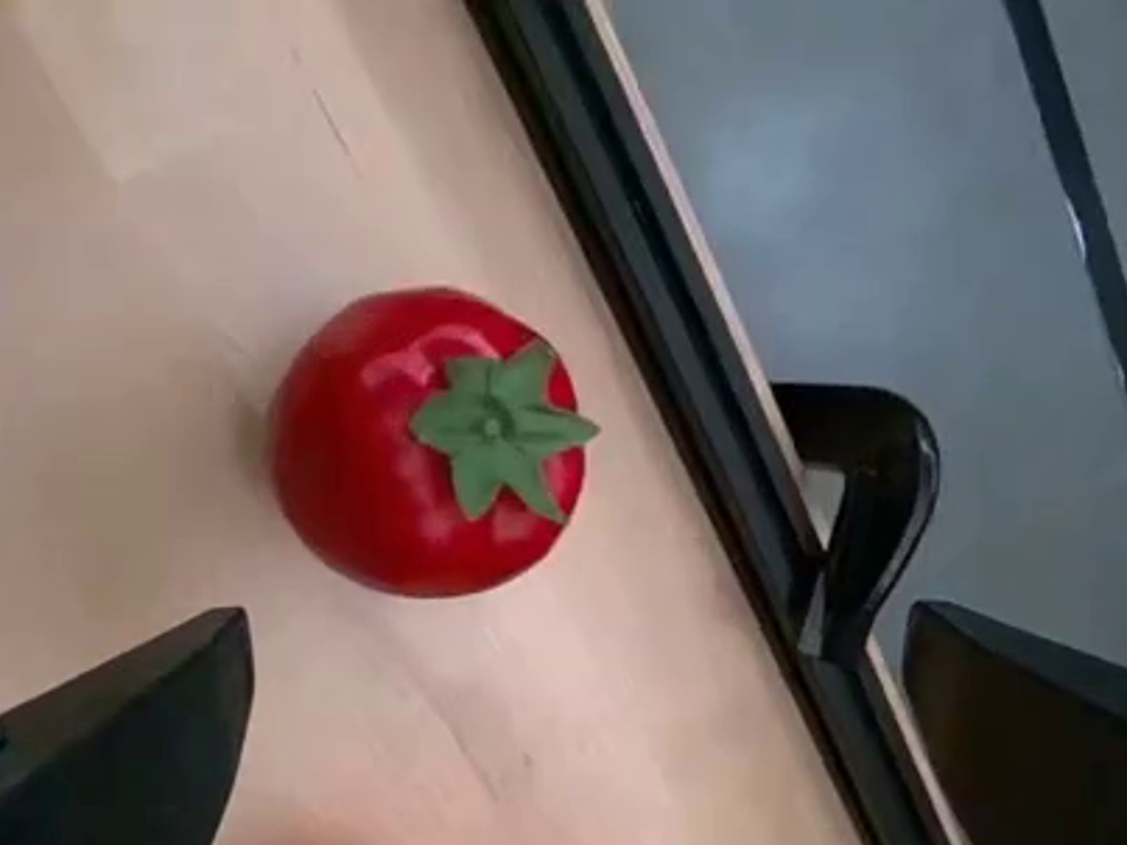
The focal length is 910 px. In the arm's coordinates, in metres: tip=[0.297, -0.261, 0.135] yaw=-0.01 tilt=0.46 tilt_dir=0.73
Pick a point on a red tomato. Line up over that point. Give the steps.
Red tomato: at (420, 443)
Going straight down, the gripper lands at: (391, 570)
Offset right in the image ≈ 0.004 m
Offset up in the image ≈ 0.026 m
Image right, in the arm's axes = (cos(yaw), sin(yaw)) = (cos(-0.01), sin(-0.01)) = (1.000, -0.010)
Image up, in the arm's axes = (-sin(yaw), cos(yaw)) = (0.010, 1.000)
Move = offset right × image right + offset up × image up = 0.004 × (1.000, -0.010) + 0.026 × (0.010, 1.000) = (0.004, 0.026) m
New position = tip + move = (0.297, -0.261) + (0.004, 0.026) = (0.301, -0.235) m
Length of the move = √(0.004² + 0.026²) = 0.026 m
Already lined up (within 0.02 m)? 0.026 ≥ 0.02, so no
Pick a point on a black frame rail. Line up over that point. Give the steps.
Black frame rail: at (708, 421)
Going straight down, the gripper lands at: (391, 570)
Offset right in the image ≈ 0.103 m
Offset up in the image ≈ 0.033 m
Image right, in the arm's axes = (cos(yaw), sin(yaw)) = (cos(-0.01), sin(-0.01)) = (1.000, -0.010)
Image up, in the arm's axes = (-sin(yaw), cos(yaw)) = (0.010, 1.000)
Move = offset right × image right + offset up × image up = 0.103 × (1.000, -0.010) + 0.033 × (0.010, 1.000) = (0.103, 0.032) m
New position = tip + move = (0.297, -0.261) + (0.103, 0.032) = (0.400, -0.229) m
Length of the move = √(0.103² + 0.032²) = 0.108 m
Already lined up (within 0.02 m)? 0.108 ≥ 0.02, so no
